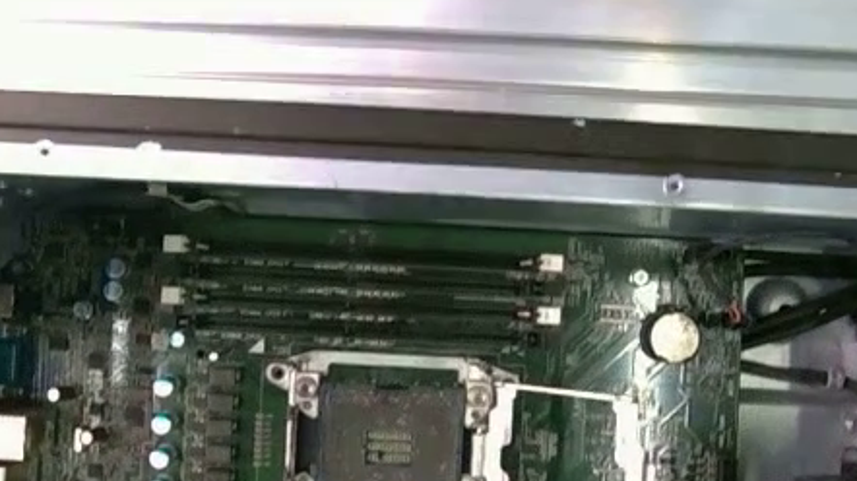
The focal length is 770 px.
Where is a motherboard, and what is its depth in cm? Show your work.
Location: (218, 363)
Endpoints: (25, 438), (735, 430)
Size in pixels = sqrt((735 - 25)^2 + (438 - 430)^2) = 710 px
Actual size: about 28.6 cm
Depth = focal length * actual size / size in pixels = 770 * 28.6 / 710 = 31.0 cm
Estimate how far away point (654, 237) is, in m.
0.317
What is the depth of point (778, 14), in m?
0.164
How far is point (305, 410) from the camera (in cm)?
31.3
